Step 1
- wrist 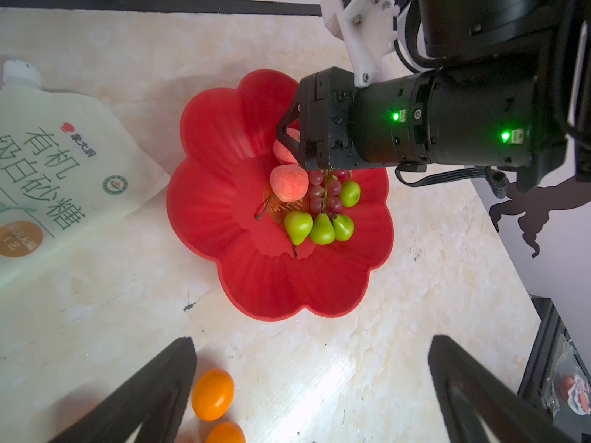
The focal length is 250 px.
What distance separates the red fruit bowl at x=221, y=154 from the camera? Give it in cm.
About 25.9 cm.
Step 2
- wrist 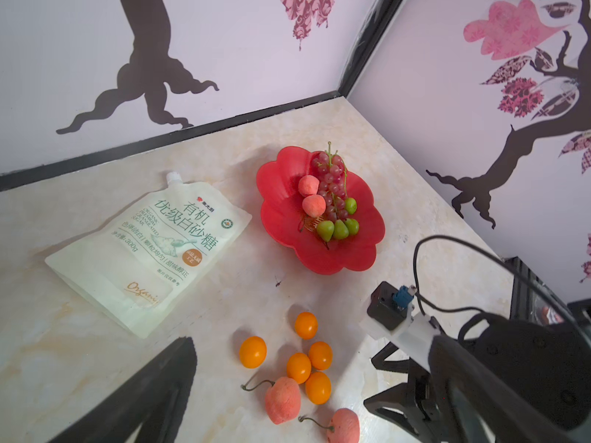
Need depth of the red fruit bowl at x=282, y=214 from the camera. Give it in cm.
About 45.1 cm.
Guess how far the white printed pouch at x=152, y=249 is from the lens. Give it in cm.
About 33.4 cm.
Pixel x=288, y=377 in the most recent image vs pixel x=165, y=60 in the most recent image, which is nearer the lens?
Pixel x=288, y=377 in the most recent image.
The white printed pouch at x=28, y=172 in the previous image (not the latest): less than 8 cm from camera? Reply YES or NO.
NO.
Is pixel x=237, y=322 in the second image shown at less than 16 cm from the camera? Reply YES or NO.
NO.
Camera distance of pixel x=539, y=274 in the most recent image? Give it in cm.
About 69.1 cm.
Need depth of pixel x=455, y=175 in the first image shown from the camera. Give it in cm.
About 16.8 cm.
